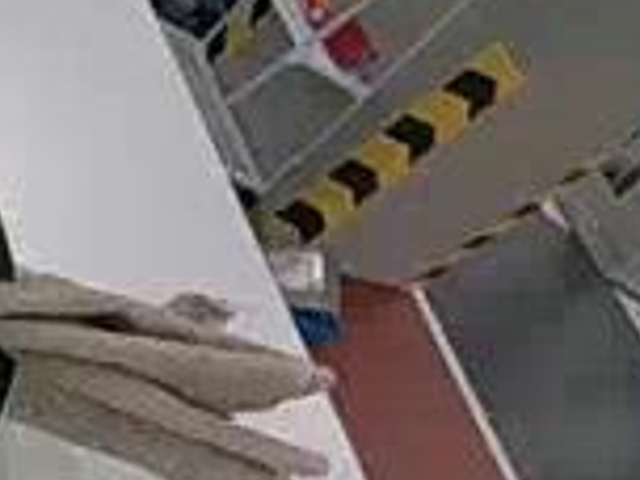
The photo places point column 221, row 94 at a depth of 2.67 m.
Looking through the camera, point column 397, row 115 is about 2.38 m away.
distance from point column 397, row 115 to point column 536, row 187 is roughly 0.67 m
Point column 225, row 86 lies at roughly 2.70 m from the camera.
